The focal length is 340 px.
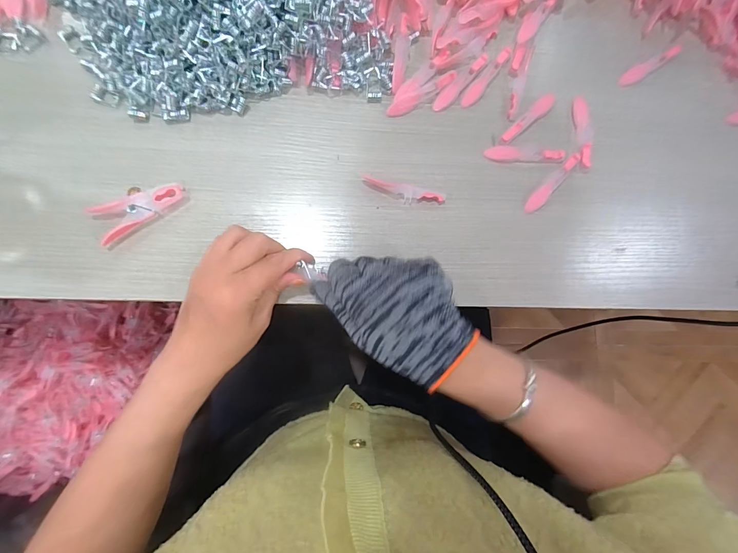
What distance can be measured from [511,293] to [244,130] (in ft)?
0.967

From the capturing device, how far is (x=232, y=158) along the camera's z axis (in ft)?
1.042

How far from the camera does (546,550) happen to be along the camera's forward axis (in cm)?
20.2

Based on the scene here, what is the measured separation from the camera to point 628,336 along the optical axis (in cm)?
115.4

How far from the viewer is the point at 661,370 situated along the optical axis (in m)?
1.140

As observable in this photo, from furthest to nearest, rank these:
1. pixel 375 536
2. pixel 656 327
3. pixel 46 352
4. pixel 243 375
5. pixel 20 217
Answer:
pixel 656 327, pixel 46 352, pixel 243 375, pixel 20 217, pixel 375 536

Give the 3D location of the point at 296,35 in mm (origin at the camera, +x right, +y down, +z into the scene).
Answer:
(-64, -216, 304)

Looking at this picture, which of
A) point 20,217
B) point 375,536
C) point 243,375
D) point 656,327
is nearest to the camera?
point 375,536

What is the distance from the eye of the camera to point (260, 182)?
319mm

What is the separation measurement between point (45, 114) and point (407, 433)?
1.457 ft

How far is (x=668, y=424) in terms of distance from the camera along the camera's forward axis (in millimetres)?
1117

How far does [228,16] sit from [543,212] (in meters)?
0.331

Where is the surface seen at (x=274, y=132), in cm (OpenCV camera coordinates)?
(-9.0, -13.7, 32.4)

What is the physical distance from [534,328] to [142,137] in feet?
3.635

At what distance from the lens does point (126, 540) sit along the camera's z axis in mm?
266

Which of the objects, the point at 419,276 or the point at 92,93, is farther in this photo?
the point at 92,93

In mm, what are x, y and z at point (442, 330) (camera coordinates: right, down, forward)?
(55, 40, 253)

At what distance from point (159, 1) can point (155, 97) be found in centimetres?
7.3

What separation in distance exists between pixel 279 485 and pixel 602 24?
0.536 m

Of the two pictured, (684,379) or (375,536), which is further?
(684,379)

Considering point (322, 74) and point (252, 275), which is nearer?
point (252, 275)

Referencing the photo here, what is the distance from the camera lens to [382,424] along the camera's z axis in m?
0.345

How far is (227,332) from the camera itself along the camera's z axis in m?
0.251
